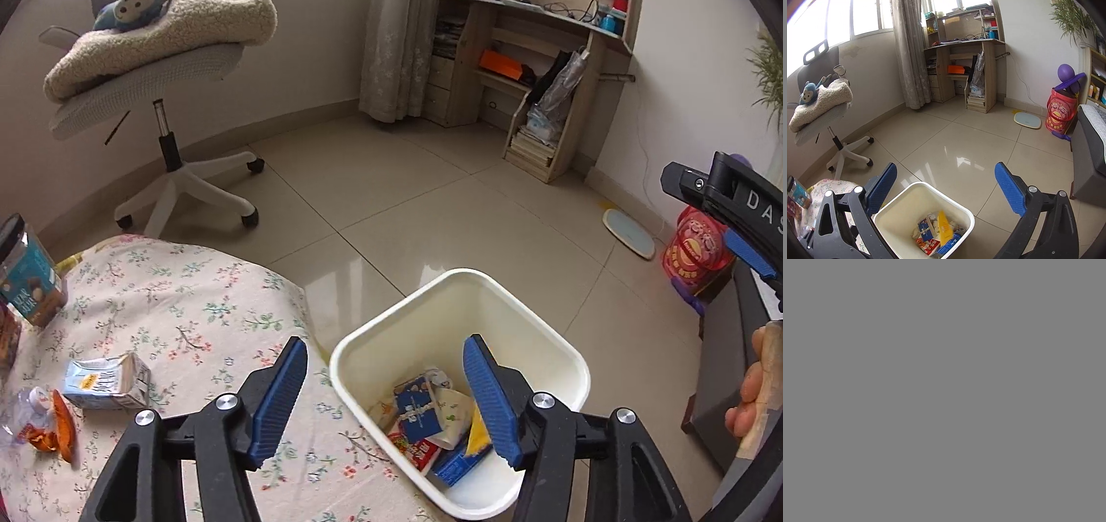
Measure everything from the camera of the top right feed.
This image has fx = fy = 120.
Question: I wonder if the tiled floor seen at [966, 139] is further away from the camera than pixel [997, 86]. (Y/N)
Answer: N

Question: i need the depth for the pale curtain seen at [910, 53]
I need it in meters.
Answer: about 1.047m

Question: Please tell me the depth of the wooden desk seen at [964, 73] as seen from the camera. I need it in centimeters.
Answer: about 131.2cm

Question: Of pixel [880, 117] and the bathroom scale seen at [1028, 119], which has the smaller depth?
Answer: the bathroom scale seen at [1028, 119]

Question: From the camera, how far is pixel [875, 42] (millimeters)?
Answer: about 942mm

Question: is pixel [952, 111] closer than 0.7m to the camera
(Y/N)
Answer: N

